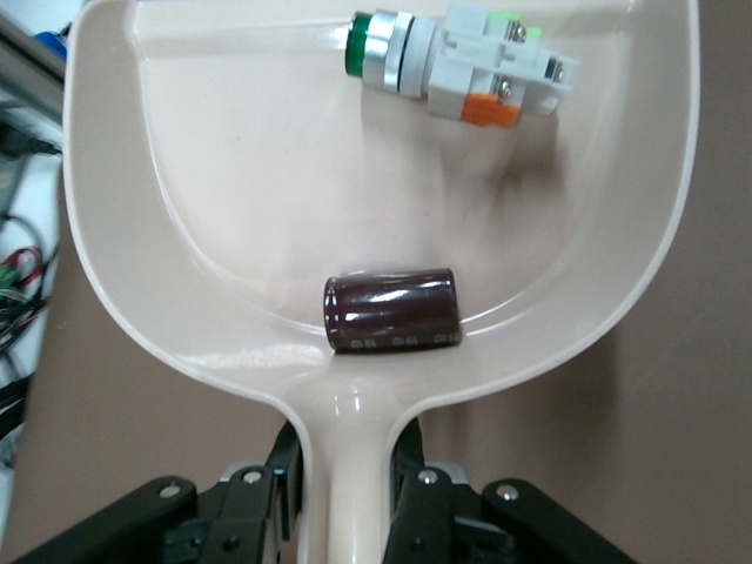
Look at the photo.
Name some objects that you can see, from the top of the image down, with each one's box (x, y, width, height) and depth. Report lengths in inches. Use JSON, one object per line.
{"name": "green push button switch", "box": [345, 12, 27, 66], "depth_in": 6.9}
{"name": "brown cylindrical capacitor", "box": [324, 268, 137, 84], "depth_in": 7.1}

